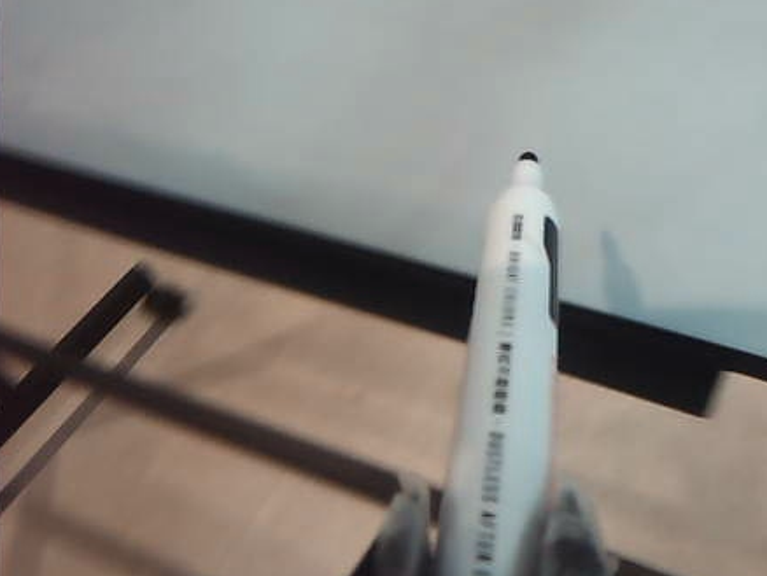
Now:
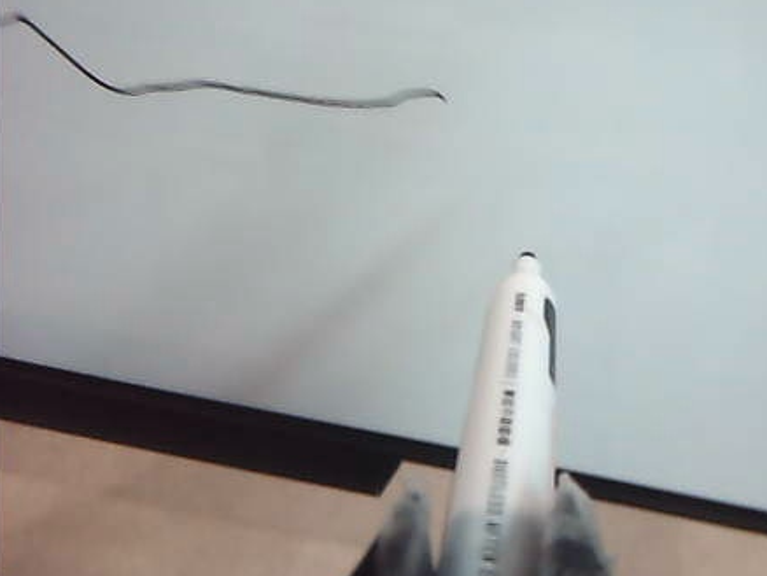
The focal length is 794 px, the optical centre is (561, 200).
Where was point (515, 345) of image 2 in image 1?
moved
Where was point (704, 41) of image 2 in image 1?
out of view
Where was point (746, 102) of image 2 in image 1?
out of view
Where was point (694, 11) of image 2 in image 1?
out of view
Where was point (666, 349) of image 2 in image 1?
out of view
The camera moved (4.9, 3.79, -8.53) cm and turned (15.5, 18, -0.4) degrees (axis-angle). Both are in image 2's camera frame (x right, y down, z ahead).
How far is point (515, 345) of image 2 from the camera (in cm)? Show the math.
Match in image 1: it moved, so can't triangulate
Depth ≈ 13.1 cm
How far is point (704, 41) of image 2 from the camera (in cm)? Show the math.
Match in image 1: out of view, so can't triangulate
Depth ≈ 29.1 cm
